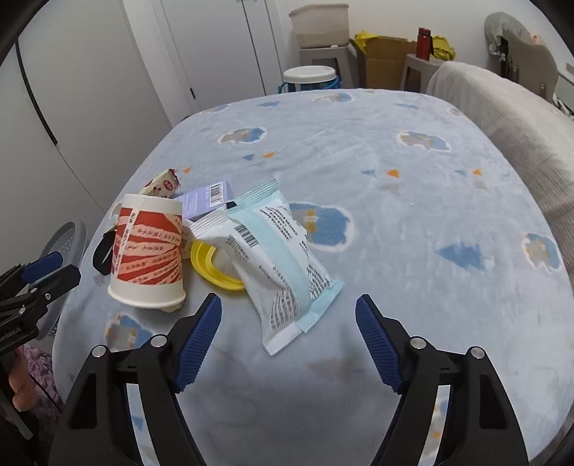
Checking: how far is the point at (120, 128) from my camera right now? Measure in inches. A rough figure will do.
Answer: roughly 23 inches
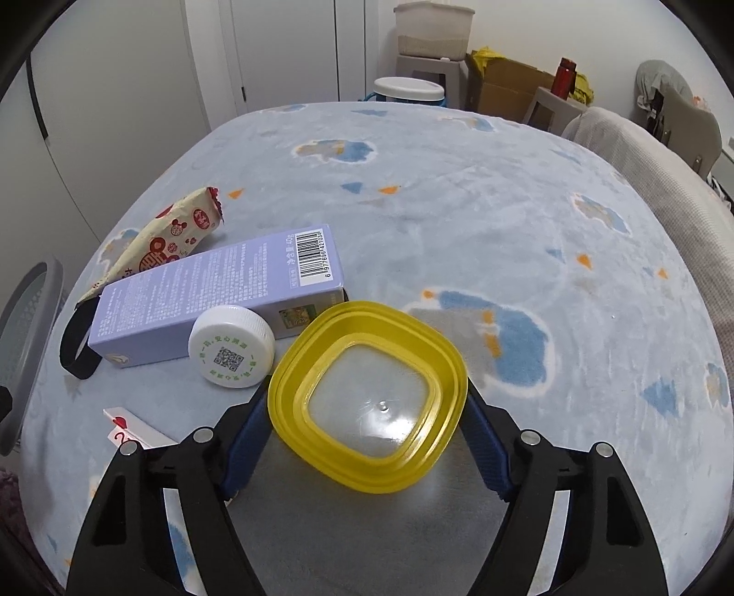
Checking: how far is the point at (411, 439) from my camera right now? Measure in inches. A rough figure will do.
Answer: roughly 4 inches
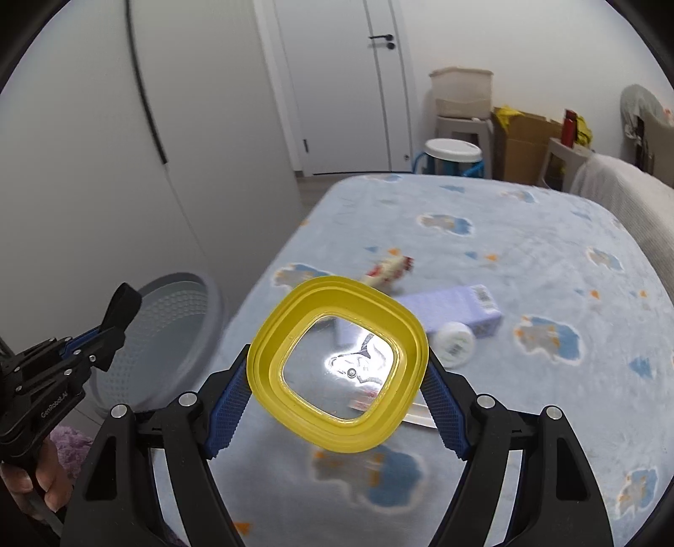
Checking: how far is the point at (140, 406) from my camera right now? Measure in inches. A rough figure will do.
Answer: roughly 7 inches
